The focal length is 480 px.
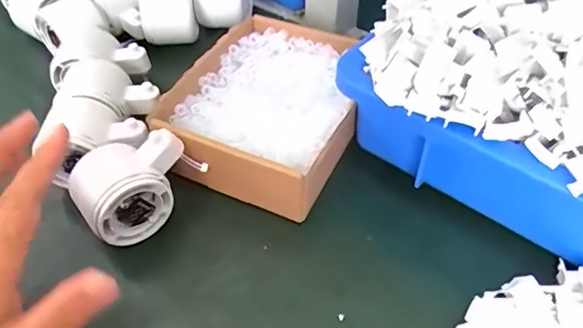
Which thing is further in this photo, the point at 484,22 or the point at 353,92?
the point at 353,92

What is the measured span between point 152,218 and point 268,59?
18.3 centimetres

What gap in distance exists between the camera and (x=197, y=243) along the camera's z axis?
351mm

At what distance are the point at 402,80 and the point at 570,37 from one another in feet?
0.311

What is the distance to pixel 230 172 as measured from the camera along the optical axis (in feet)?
1.148

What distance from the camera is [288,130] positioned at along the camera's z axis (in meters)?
0.367

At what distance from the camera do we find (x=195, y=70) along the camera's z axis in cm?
40.2

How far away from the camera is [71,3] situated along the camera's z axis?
480mm

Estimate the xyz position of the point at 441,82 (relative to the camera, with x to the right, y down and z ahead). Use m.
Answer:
(0.091, -0.050, 0.296)

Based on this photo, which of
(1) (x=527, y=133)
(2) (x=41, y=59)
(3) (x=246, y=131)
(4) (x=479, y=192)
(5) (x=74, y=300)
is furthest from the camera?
(2) (x=41, y=59)

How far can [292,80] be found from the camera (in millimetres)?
430

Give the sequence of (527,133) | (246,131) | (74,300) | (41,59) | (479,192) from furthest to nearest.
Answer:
(41,59), (246,131), (479,192), (527,133), (74,300)

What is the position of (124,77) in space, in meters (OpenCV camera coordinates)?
(-0.143, -0.074, 0.408)

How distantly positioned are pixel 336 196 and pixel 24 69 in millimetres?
460

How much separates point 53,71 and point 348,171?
27.4 cm

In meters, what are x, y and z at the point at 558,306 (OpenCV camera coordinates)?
(0.163, 0.087, 0.297)

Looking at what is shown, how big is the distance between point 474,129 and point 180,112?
21.9 cm

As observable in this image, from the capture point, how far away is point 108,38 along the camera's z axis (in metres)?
0.458

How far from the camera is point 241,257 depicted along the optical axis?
1.104 feet

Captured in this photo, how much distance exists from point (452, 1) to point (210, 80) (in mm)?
199

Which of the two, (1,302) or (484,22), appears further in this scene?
(484,22)

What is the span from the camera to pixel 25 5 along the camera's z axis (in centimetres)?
53.1

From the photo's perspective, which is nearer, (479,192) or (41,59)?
(479,192)
